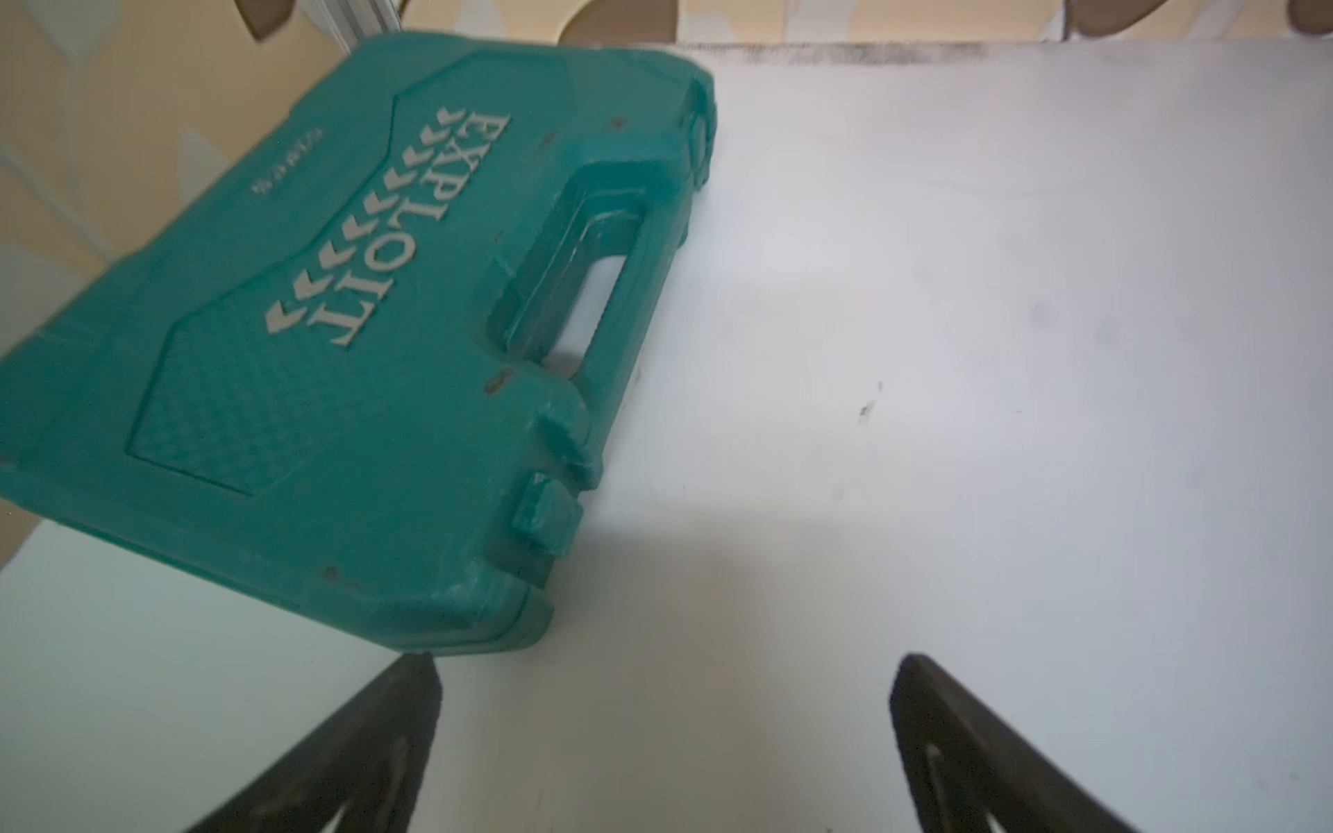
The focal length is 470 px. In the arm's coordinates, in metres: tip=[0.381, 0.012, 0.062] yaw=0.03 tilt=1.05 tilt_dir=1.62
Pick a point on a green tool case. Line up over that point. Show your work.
Green tool case: at (325, 347)
Spot straight below the gripper: (671, 695)
Error right in the image ≈ -0.101 m
Error up in the image ≈ 0.081 m
Image right, in the arm's axes = (cos(yaw), sin(yaw)) = (cos(0.03), sin(0.03)) = (1.000, 0.030)
Image up, in the arm's axes = (-sin(yaw), cos(yaw)) = (-0.030, 1.000)
Move = error right × image right + error up × image up = -0.101 × (1.000, 0.030) + 0.081 × (-0.030, 1.000) = (-0.103, 0.078) m
Goal = tip + move = (0.381, 0.012) + (-0.103, 0.078) = (0.278, 0.090) m
Length of the move = √((-0.103)² + 0.078²) = 0.129 m
Already lined up (within 0.02 m)? 0.129 ≥ 0.02, so no
